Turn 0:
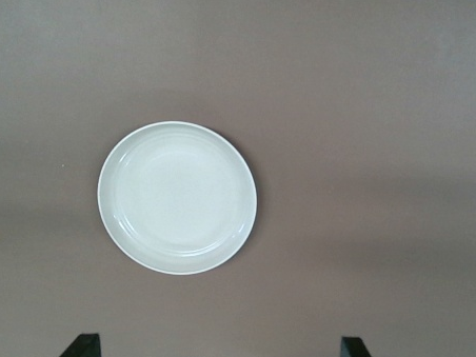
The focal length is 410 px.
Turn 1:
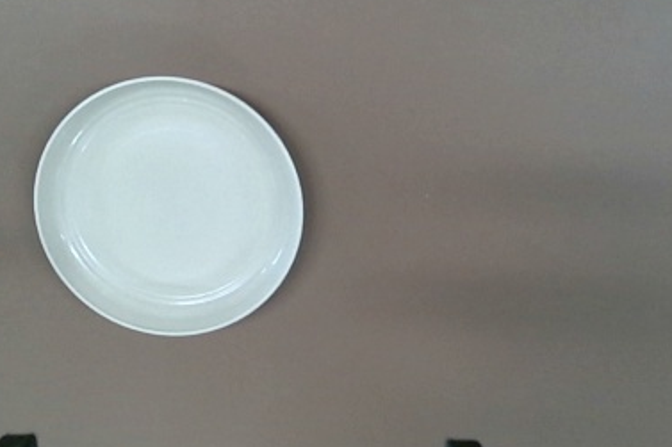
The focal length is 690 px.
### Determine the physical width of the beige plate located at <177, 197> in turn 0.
approx. 20.0 cm

